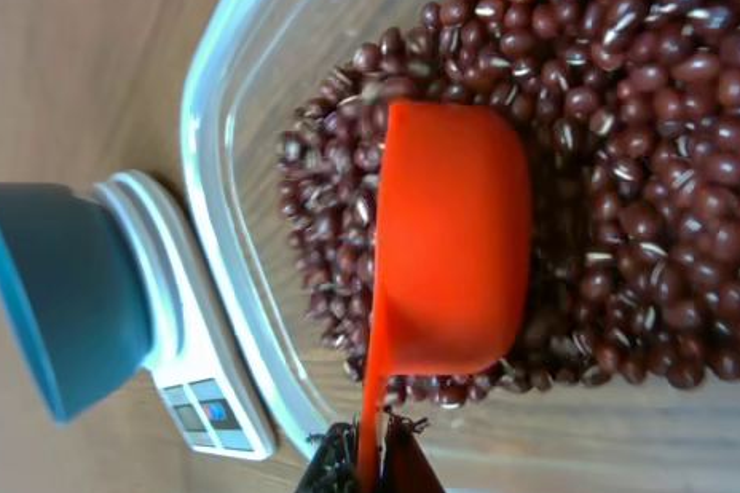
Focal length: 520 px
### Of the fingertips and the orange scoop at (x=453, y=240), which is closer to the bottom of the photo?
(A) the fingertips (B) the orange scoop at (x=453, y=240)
A

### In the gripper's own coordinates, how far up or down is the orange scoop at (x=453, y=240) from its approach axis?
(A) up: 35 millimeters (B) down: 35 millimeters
A

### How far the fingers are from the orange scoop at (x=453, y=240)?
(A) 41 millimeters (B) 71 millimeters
A

